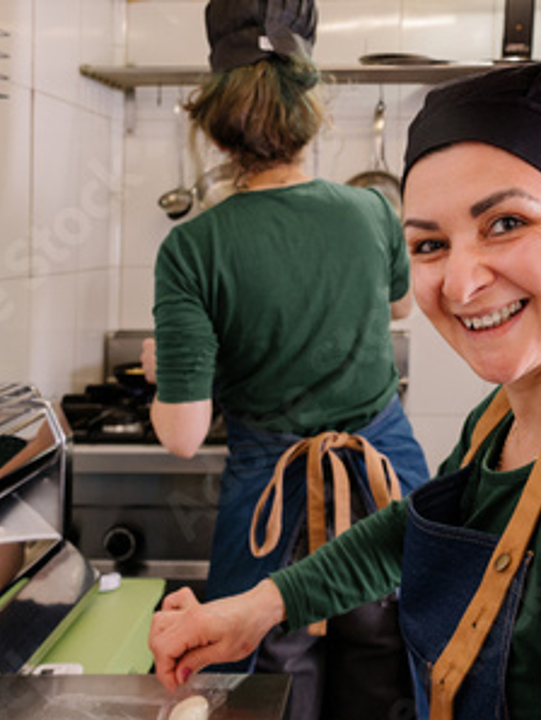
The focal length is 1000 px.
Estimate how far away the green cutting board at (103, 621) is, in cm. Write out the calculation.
Opposite edges: (40, 663), (153, 663)
Actual span ~ 16.3 cm
Span in the image = 153 - 40 = 113 px
Distance from the camera = focal length * actual span / span in the image = 1000 * 16.3 / 113 = 144.2 cm
